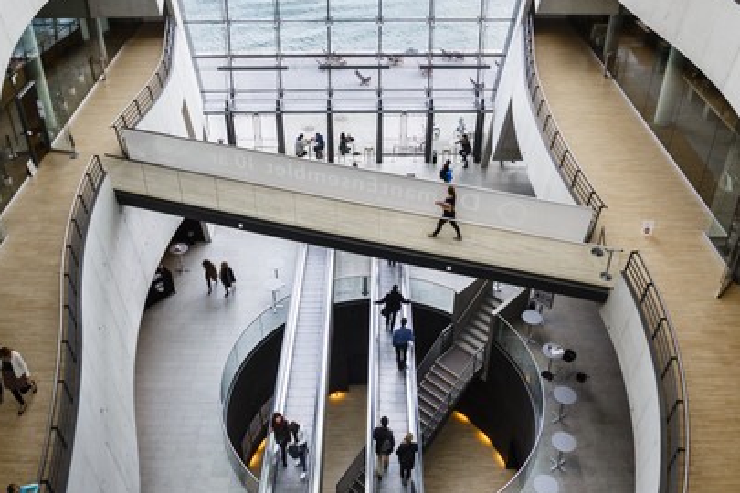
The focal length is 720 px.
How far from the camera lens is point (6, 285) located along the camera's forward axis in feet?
35.5

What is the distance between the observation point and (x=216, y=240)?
768 inches

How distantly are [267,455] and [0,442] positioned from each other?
182 inches

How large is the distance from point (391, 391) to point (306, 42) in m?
12.6

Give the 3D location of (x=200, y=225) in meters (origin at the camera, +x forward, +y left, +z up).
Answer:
(19.35, 4.62, 0.60)

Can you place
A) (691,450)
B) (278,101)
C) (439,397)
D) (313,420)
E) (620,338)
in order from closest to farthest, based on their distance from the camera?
(691,450) → (620,338) → (313,420) → (439,397) → (278,101)

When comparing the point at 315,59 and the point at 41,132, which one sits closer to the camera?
the point at 41,132

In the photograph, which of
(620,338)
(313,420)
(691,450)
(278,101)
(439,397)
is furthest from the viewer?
(278,101)

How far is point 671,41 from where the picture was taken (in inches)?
446

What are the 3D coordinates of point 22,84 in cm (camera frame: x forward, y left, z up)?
(1340, 674, 314)

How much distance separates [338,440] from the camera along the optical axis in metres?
17.0

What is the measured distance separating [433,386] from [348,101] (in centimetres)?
975

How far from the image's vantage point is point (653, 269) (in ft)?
37.0

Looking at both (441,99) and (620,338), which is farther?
(441,99)

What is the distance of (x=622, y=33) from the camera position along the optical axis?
657 inches

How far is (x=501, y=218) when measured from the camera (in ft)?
39.5

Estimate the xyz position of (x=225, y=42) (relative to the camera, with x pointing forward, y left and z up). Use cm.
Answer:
(2211, 461, 650)

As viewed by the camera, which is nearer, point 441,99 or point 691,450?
point 691,450

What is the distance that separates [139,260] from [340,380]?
664cm

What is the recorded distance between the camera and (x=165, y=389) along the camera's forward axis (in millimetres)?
15299

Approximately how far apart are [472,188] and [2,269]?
7641mm

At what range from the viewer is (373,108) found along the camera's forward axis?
22.1 metres

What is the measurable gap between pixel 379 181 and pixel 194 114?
964 centimetres
